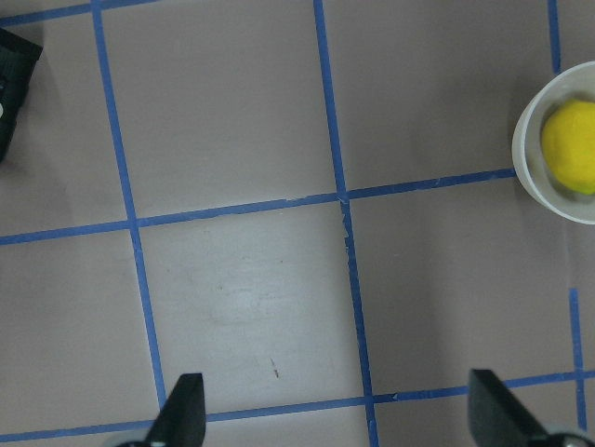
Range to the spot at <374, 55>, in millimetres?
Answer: Approximately 456 mm.
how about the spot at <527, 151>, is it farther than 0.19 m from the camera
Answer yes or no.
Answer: Yes.
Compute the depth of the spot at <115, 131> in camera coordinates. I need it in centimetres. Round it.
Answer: Approximately 48 cm.
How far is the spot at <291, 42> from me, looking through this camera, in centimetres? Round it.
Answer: Approximately 46 cm.
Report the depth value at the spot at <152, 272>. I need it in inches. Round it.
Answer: Approximately 20 in.
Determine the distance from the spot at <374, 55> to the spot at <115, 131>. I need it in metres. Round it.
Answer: Approximately 0.29 m.
